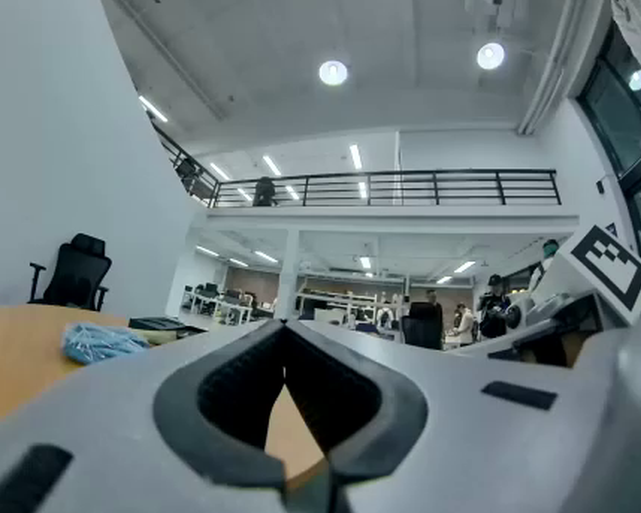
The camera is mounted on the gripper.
[request] Determine whether the spot at (271, 68) is positioned at a distance of less than 900 cm from the camera.
[reply] yes
[request] Give me the direct distance from the spot at (99, 235) to the spot at (466, 102).
[reply] ~738 cm
[request] Which is further into the scene, the spot at (466, 102) or the spot at (99, 235)?
[reply] the spot at (466, 102)
[request] Quick one: depth of the spot at (326, 87)?
[reply] ~469 cm
[request] Which is closer: the spot at (202, 290), the spot at (333, 105)?
[reply] the spot at (333, 105)
[request] What distance is the spot at (413, 74) from the camera at?
[reply] ~416 cm
[request] How far from the spot at (413, 74) is the spot at (271, 68)?
[reply] ~345 cm
